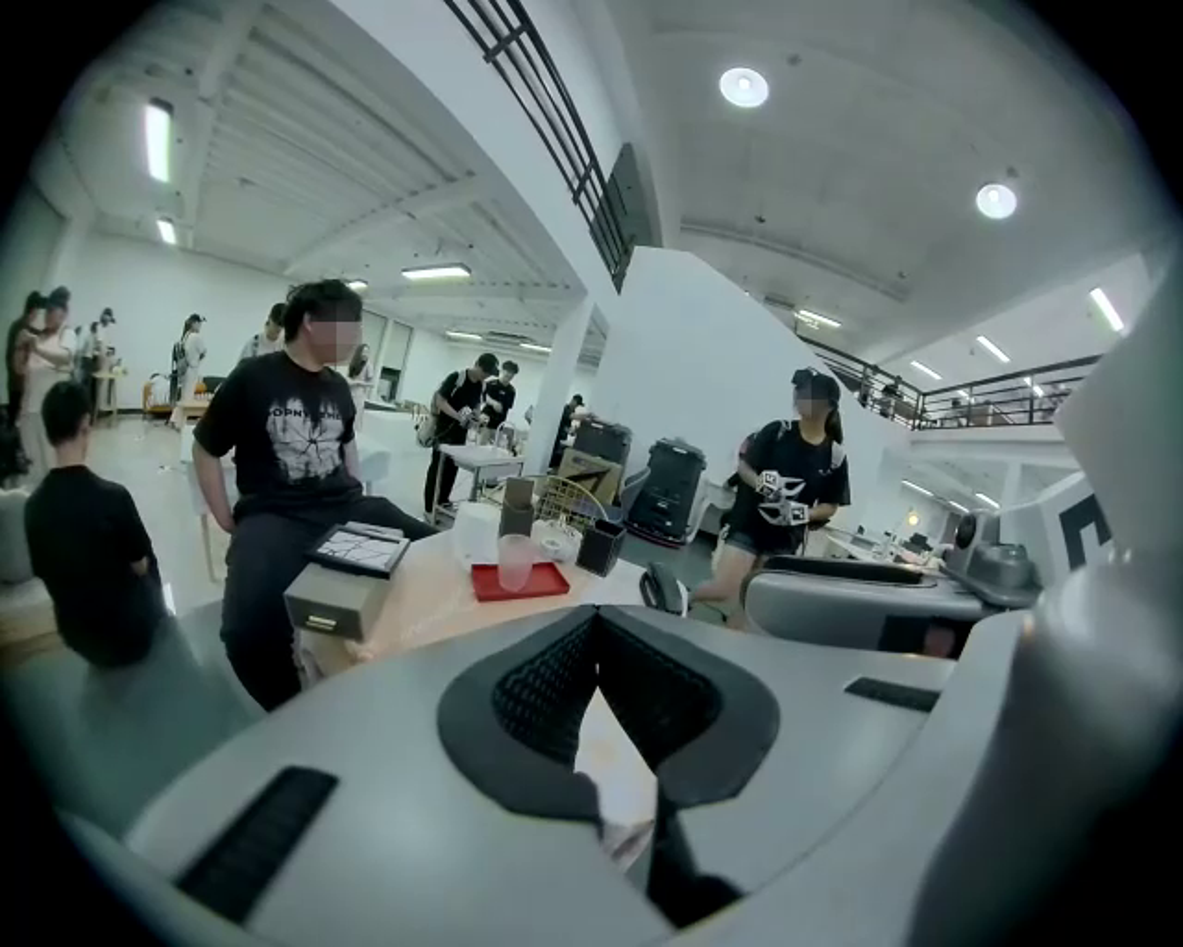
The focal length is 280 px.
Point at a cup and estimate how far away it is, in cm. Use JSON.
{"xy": [514, 550], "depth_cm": 54.1}
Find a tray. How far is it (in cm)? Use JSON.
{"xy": [544, 579], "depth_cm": 58.8}
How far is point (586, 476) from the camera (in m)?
2.373
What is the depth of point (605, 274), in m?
2.862
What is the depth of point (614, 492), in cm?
259.7
